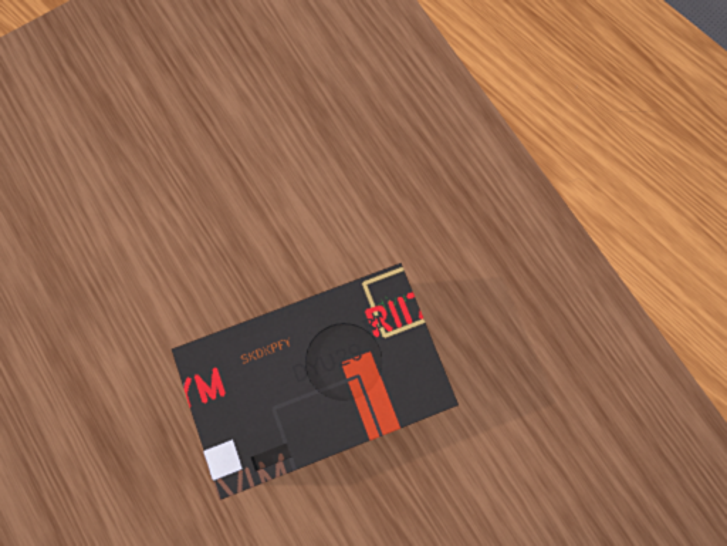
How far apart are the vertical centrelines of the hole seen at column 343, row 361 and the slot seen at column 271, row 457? 5.7 centimeters
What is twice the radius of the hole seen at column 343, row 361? 3.8 centimeters
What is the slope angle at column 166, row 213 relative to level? 0°
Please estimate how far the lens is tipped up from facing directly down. 12°
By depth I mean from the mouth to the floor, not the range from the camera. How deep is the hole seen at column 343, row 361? 0.6 centimeters
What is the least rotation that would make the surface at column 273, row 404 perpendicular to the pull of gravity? 0°
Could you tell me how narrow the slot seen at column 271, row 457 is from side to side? 0.7 centimeters
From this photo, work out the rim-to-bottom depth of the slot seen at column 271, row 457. 0.9 centimeters
